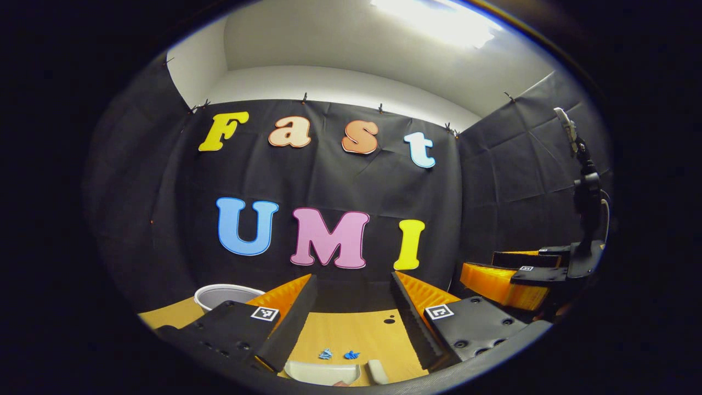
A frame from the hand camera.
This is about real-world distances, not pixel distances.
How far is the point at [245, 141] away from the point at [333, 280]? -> approx. 90.4 cm
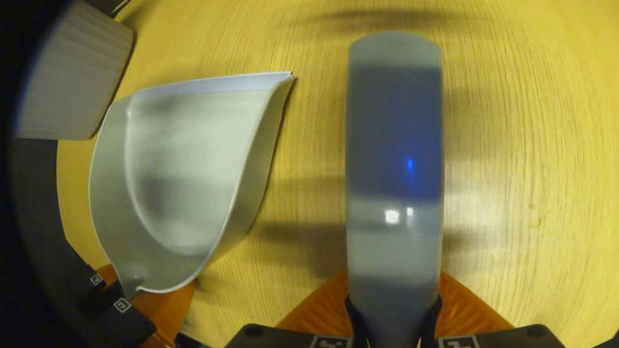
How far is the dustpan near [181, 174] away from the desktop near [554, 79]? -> approx. 26.9 cm
